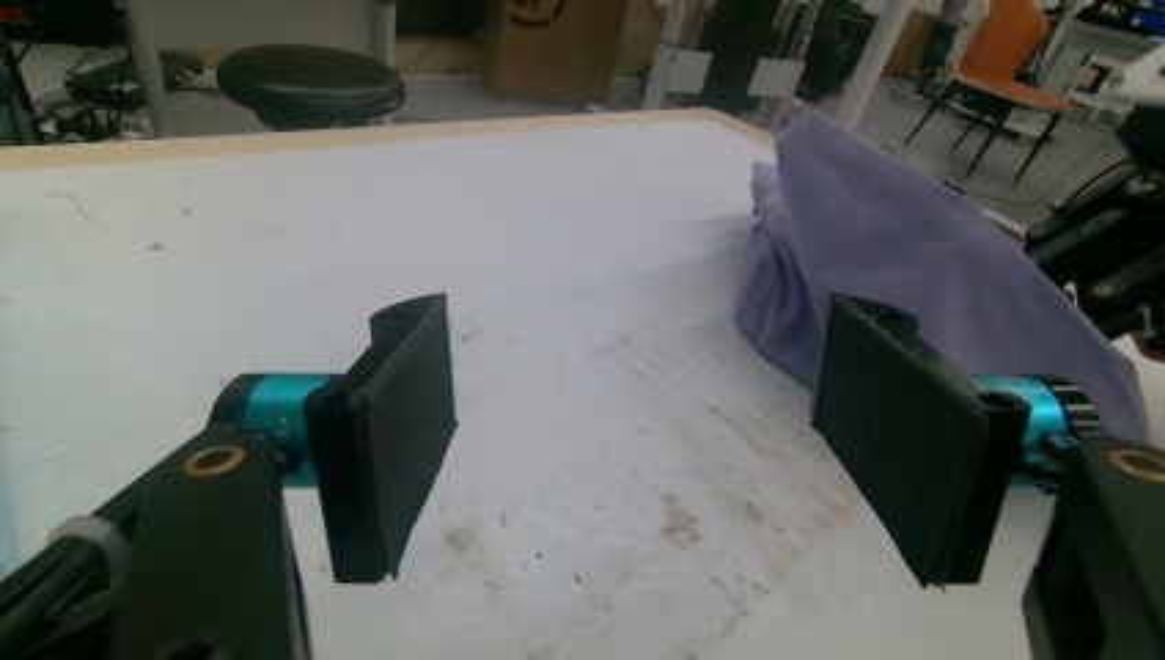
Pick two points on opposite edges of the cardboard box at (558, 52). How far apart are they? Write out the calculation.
Actual size ≈ 55.6 cm
Endpoints: (484, 52), (616, 52)
Apparent size = 616 - 484 = 132 px
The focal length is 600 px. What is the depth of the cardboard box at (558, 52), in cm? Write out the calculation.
Depth = focal length * actual size / apparent size = 600 * 55.6 / 132 = 252.7 cm
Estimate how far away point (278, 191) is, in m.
0.33
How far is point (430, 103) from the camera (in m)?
2.31
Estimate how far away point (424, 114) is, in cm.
221.7
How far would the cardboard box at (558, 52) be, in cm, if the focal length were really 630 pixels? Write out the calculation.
Depth = focal length * actual size / apparent size = 630 * 55.6 / 132 = 265.4 cm
